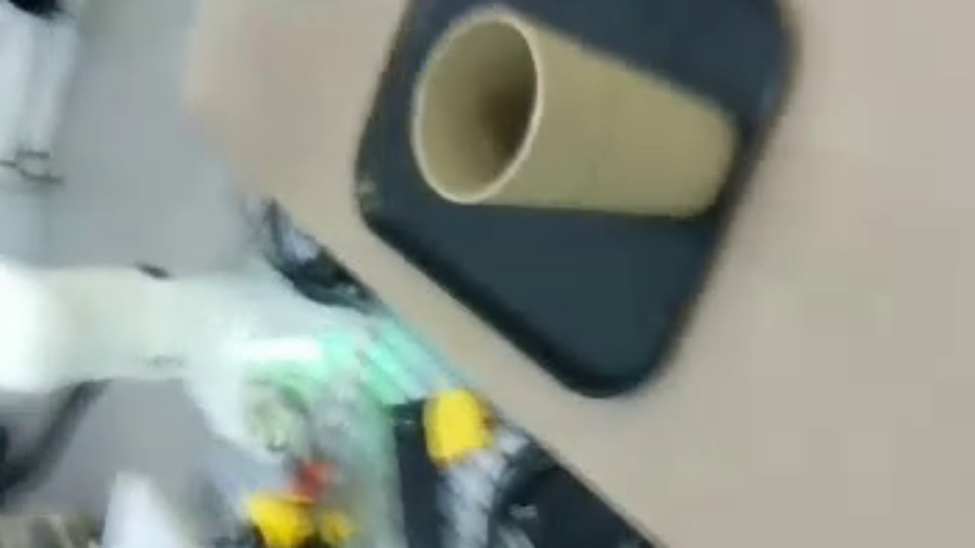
Prompt: Is the cup wider than what fits between fingers that open to 3.9 cm?
Response: yes

Prompt: Hey, the place where the black tray at (591, 294) is: how would the cup at (660, 142) have to move to get there, in the camera's left/right, up/down and forward/back?
Response: left 3.8 cm, down 7.1 cm, forward 11.9 cm

